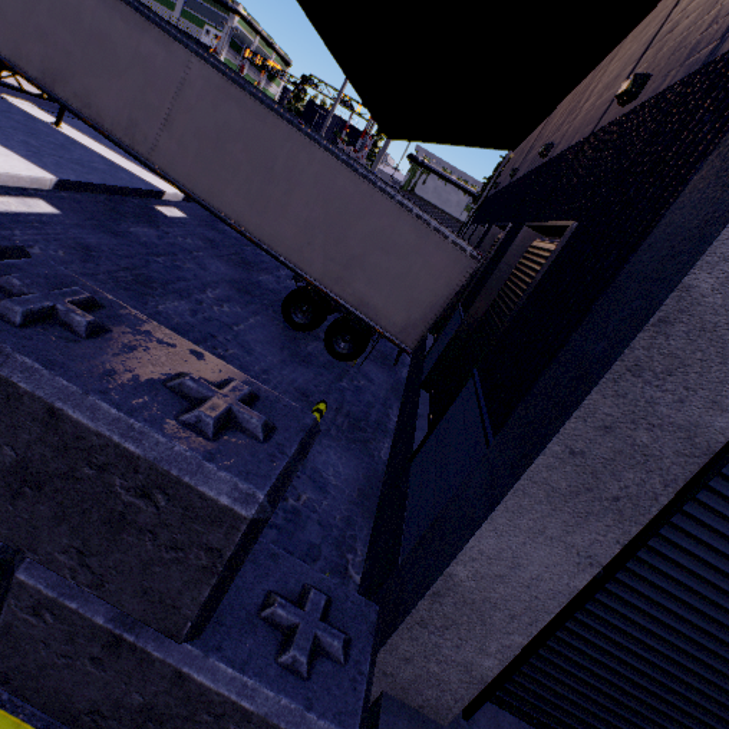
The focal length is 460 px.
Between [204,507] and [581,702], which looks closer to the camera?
[204,507]

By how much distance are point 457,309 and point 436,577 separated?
8134 mm

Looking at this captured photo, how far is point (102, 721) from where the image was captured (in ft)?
7.95

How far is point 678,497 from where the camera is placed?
2.56 metres

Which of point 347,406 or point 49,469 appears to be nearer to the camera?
point 49,469

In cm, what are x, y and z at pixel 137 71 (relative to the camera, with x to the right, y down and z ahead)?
(-500, -645, 1018)

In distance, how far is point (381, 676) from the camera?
3091 millimetres

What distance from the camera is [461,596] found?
9.18ft

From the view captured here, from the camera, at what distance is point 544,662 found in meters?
3.30

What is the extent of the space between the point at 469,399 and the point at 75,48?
11748 mm

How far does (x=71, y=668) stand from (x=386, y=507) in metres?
4.16

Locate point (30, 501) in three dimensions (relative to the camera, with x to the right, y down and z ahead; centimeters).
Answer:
(-150, 61, 205)

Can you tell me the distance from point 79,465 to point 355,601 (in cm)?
193

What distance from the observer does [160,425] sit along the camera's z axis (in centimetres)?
197

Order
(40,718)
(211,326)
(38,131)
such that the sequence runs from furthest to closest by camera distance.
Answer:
1. (38,131)
2. (211,326)
3. (40,718)

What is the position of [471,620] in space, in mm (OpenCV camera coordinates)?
(667, 1595, 2839)

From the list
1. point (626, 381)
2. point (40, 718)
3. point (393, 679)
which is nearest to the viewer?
point (626, 381)

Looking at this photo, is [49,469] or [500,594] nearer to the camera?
[49,469]

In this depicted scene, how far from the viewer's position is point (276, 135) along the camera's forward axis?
10.1 m

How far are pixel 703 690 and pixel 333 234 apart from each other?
9534 millimetres

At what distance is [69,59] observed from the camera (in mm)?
10337

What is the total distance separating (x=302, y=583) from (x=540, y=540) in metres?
1.49

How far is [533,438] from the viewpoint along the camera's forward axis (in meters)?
2.64
